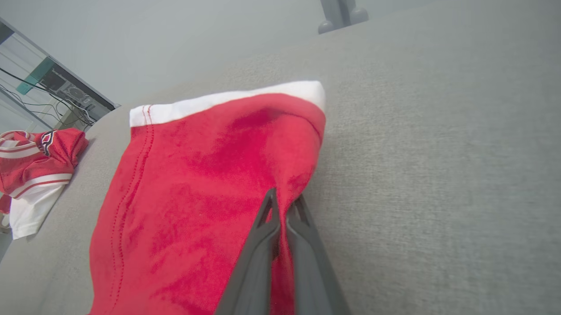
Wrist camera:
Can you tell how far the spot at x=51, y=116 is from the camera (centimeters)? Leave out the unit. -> 147.1
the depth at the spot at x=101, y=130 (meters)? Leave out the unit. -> 0.435
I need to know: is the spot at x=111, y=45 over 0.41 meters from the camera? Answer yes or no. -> Yes.
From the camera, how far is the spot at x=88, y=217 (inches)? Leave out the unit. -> 10.1
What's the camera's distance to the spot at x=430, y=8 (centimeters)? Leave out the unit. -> 20.2
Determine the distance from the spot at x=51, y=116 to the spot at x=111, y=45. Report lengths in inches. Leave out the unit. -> 49.9
